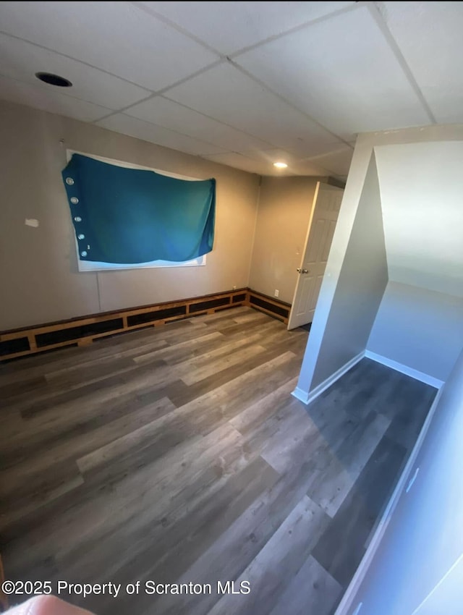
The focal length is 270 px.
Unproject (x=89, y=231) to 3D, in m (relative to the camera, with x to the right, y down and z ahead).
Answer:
(-1.39, -0.74, 2.61)

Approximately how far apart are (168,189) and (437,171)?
2.48 metres

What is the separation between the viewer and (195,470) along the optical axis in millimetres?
1698

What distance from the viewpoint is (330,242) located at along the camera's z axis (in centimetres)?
375

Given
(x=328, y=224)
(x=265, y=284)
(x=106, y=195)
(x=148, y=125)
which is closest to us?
(x=148, y=125)

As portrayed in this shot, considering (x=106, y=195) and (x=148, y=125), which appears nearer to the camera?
(x=148, y=125)

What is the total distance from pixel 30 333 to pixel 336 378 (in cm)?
302

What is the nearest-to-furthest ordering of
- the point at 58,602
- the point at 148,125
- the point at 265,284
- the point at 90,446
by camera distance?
the point at 58,602 → the point at 90,446 → the point at 148,125 → the point at 265,284

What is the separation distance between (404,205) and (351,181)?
1.62ft

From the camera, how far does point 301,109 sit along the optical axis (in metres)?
1.48

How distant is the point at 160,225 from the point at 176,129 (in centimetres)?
113

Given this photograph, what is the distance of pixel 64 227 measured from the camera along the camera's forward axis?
2494 millimetres

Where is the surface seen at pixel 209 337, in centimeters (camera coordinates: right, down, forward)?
(-28, 38, 336)

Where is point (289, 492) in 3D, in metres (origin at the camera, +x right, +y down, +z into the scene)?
(0.35, 1.13, 1.63)

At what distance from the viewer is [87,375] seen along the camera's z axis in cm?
242

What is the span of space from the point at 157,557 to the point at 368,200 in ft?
8.17

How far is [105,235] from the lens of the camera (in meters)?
2.72

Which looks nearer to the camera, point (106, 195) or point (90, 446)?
point (90, 446)

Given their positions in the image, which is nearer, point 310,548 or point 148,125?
point 310,548

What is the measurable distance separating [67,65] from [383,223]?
2.34m

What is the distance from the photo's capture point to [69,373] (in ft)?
7.88

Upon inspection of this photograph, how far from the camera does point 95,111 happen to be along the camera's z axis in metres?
1.99

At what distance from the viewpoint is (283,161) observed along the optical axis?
2.79 m
